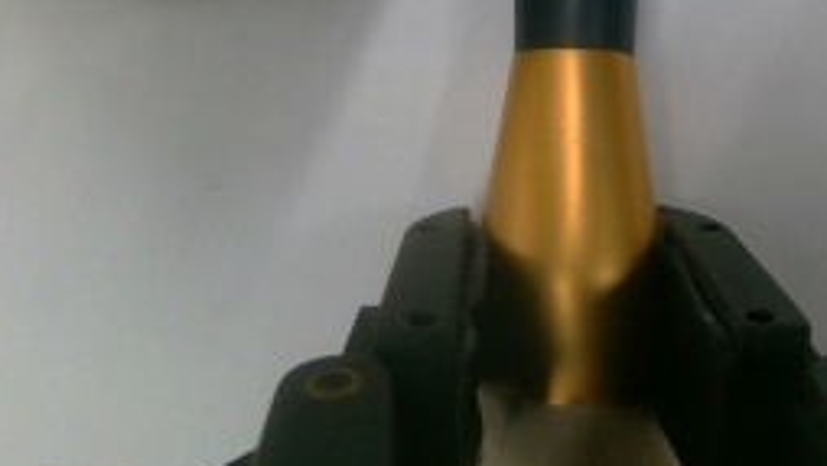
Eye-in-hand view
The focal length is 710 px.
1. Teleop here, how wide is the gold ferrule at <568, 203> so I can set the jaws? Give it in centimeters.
Edge to edge, the gold ferrule at <568, 203> spans 2.0 cm.
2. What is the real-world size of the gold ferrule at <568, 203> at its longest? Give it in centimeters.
Along its longest axis, the gold ferrule at <568, 203> measures 4.0 cm.
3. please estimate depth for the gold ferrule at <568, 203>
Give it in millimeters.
The gold ferrule at <568, 203> lies at roughly 80 mm from the camera.
